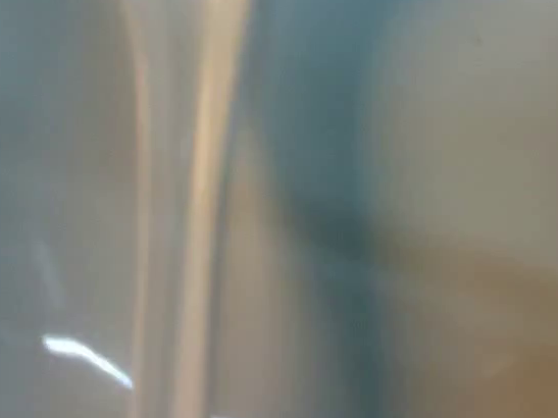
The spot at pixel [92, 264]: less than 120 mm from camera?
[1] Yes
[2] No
2
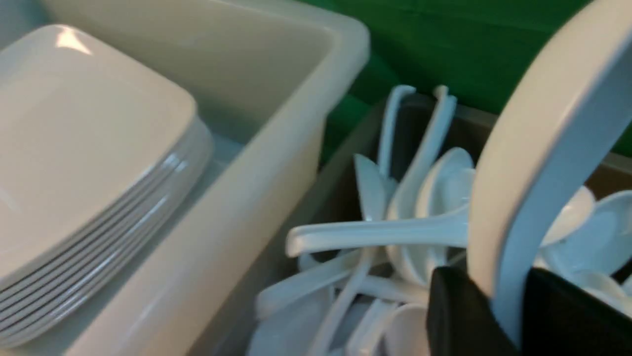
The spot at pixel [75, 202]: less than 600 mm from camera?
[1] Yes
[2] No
1
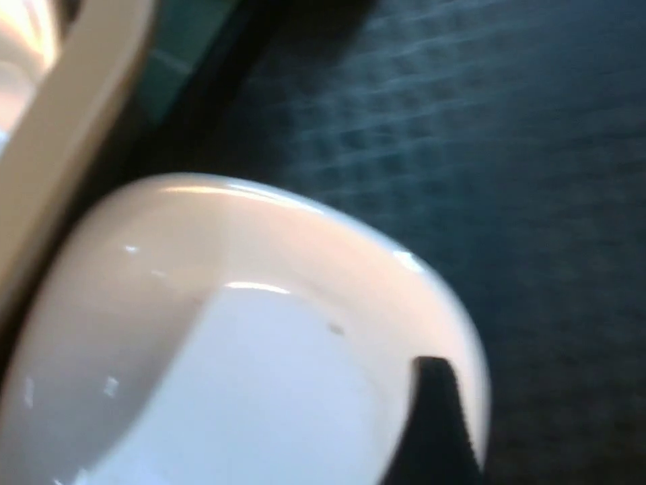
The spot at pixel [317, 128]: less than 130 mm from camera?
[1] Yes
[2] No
2
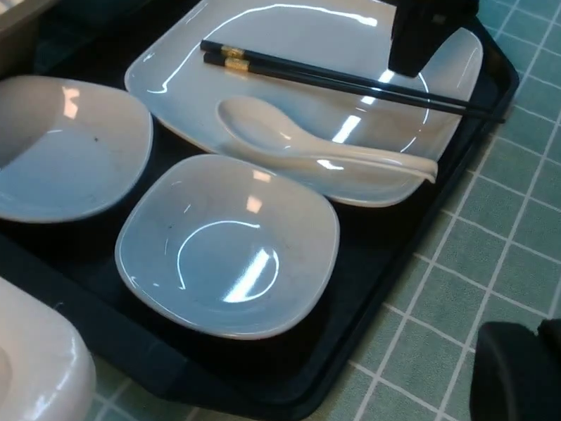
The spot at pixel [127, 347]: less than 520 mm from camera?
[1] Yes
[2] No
1
